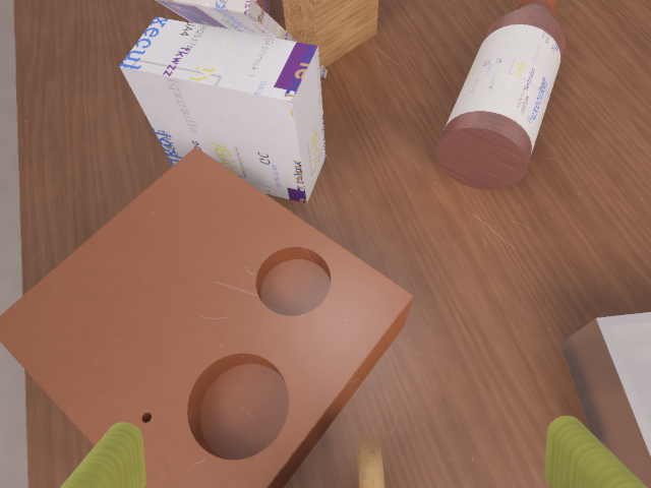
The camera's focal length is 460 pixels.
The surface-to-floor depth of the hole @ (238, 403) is 2.1 centimetres.
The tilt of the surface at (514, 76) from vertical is 87°.
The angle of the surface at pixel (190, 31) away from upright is 90°.
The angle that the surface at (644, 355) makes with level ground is 0°.
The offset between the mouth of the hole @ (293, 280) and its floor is 1.5 centimetres.
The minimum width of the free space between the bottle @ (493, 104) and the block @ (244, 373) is 10.8 centimetres.
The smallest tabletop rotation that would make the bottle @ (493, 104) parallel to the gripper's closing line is 65°.
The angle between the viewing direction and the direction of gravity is 28°.
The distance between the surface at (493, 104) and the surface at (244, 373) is 22.1 centimetres.
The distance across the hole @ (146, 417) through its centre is 0.5 centimetres.
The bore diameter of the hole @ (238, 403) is 4.8 centimetres.
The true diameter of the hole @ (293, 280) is 4.0 centimetres.
